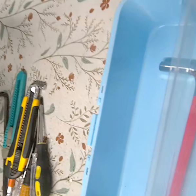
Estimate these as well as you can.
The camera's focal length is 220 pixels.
[request] Which has the larger depth value, the light-blue rectangular plastic box at pixel column 105, row 121 or pixel column 58, row 178?
A. the light-blue rectangular plastic box at pixel column 105, row 121
B. pixel column 58, row 178
[reply] B
[request] For pixel column 188, row 144 and pixel column 15, row 78, whose distance to the camera is larger?
A. pixel column 188, row 144
B. pixel column 15, row 78
[reply] B
[request] depth of pixel column 73, row 28
A. 356 mm
B. 224 mm
[reply] A
[request] does the camera sit more than 800 mm from pixel column 73, row 62
A. Yes
B. No
[reply] B
